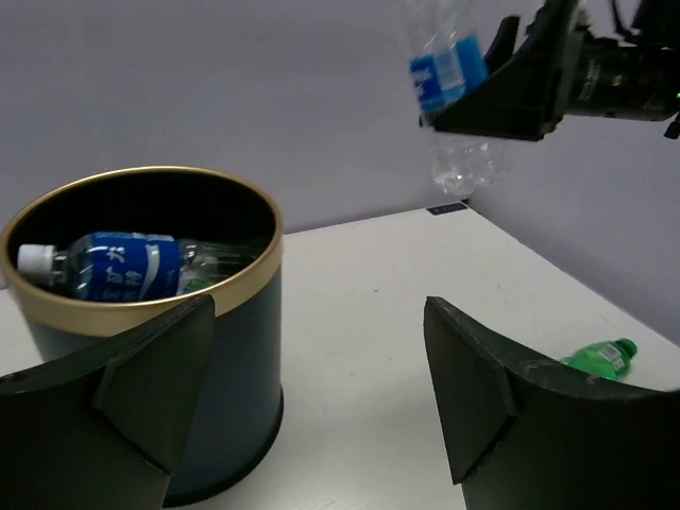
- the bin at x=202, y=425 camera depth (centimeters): 36.2
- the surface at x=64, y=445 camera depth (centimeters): 6.9
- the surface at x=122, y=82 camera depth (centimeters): 56.5
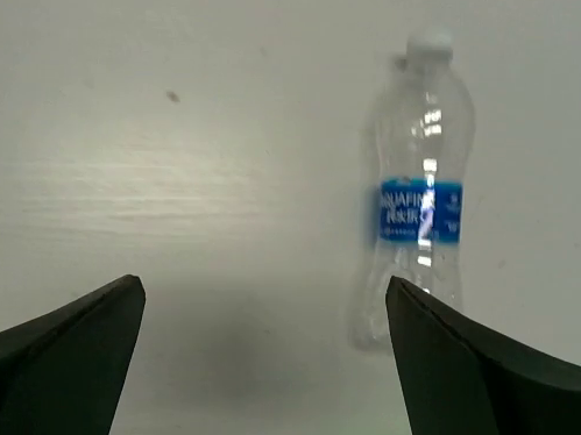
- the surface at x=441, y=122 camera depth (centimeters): 35.9
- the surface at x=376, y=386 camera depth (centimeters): 34.8
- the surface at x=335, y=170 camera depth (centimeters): 34.6
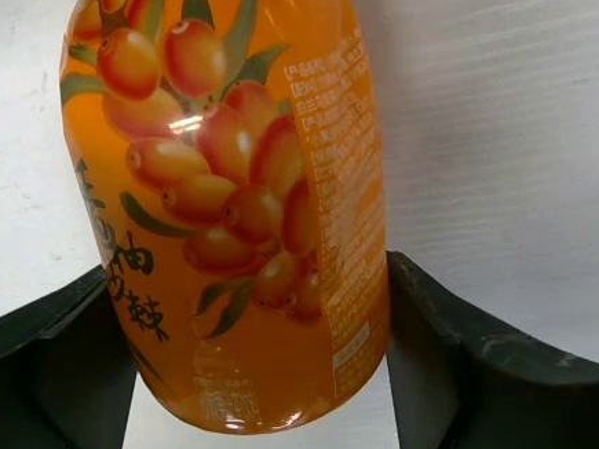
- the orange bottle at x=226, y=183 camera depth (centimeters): 8.5
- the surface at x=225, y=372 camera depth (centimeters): 10.4
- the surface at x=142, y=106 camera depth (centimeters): 8.2
